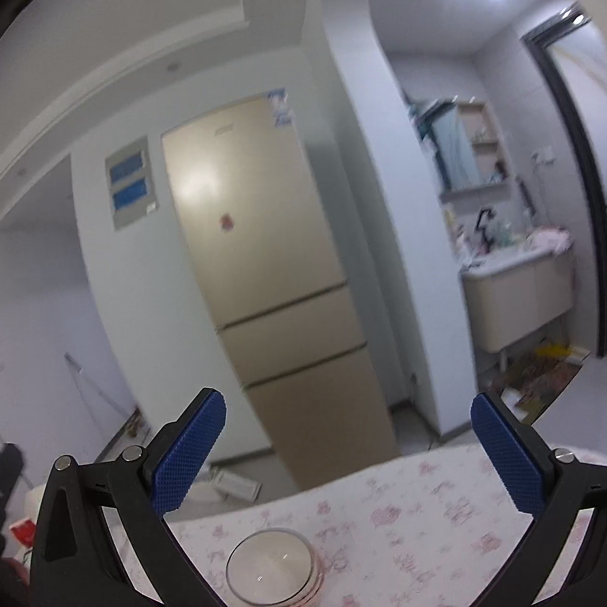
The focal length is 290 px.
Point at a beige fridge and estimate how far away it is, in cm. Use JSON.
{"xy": [274, 286], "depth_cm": 101.2}
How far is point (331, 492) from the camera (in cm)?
43.5
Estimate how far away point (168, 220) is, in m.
1.337
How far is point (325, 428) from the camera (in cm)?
113.1
